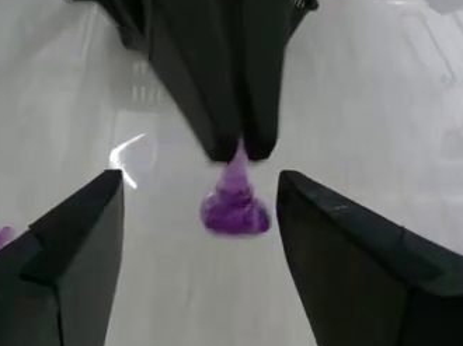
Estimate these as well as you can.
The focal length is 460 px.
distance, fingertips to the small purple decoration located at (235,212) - 13 mm
